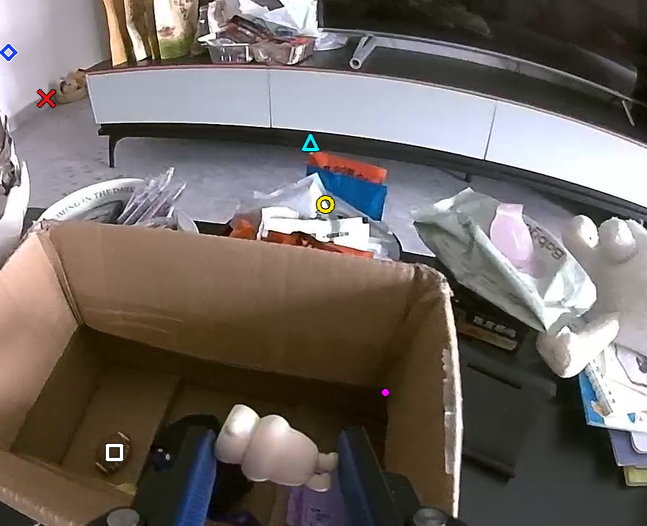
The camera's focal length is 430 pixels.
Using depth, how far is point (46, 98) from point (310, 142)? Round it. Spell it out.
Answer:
two hundred five centimetres
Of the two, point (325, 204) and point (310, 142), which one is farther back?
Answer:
point (310, 142)
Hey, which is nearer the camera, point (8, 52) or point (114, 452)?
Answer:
point (114, 452)
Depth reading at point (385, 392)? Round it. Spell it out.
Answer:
twenty-three centimetres
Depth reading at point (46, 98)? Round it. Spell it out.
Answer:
two hundred twenty centimetres
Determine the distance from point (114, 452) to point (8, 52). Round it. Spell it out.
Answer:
two hundred sixty-seven centimetres
